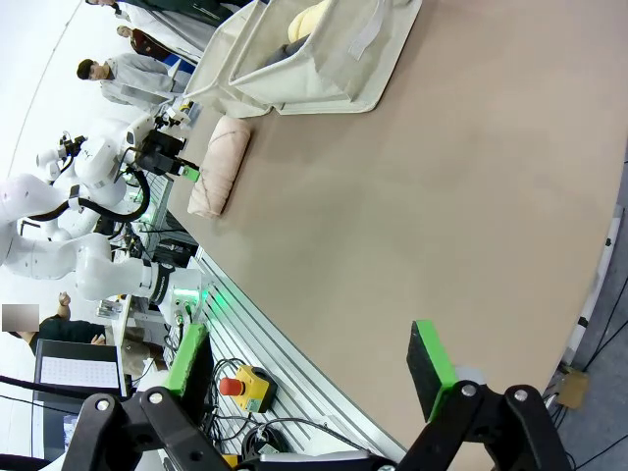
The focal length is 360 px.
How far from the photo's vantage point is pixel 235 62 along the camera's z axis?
0.603 meters

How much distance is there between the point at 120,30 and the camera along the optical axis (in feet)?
13.345

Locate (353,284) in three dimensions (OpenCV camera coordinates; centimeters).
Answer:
(4.3, 4.8, 39.9)

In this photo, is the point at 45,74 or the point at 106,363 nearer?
the point at 106,363

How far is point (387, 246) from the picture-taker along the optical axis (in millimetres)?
377

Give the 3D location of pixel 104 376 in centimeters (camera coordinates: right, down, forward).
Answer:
(-77.5, 49.5, 108.4)

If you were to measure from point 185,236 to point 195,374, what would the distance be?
2.120 metres

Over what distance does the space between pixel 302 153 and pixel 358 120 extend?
0.120 metres

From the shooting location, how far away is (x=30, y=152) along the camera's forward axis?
364.4 centimetres

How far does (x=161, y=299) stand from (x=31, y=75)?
16.334ft

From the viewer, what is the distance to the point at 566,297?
0.222 meters

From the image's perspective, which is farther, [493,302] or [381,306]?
[381,306]

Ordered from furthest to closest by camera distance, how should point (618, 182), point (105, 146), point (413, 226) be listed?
point (105, 146) > point (413, 226) > point (618, 182)

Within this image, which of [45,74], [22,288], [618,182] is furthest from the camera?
[45,74]

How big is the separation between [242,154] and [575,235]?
2.090ft

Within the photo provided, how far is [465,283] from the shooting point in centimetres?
29.6

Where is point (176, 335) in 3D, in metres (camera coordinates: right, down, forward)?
(-0.451, 0.303, 1.070)

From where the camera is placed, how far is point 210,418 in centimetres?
82.6

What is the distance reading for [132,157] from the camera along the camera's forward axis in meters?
0.688

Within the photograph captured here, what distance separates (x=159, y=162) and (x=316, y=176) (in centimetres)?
38.9

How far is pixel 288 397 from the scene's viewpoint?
2.116 feet

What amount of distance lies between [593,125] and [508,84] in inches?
4.05

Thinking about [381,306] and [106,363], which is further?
[106,363]
